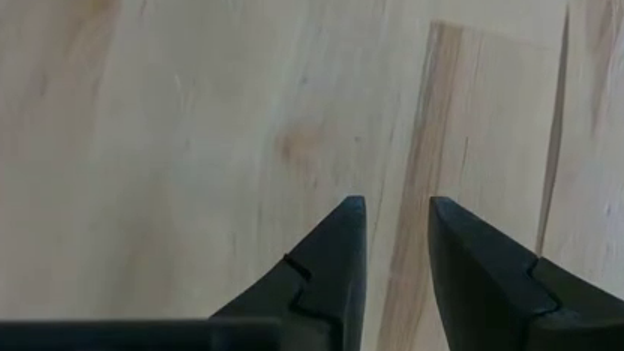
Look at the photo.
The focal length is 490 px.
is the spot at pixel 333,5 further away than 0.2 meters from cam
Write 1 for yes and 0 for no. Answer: 0
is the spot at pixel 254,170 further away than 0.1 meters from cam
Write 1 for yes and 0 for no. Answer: 1
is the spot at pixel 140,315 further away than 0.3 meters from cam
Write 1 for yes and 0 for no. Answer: 0
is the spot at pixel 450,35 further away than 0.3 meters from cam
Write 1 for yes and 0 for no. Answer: 0
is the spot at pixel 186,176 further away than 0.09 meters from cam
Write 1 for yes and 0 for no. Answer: 1
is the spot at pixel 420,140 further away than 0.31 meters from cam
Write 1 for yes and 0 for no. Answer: 0
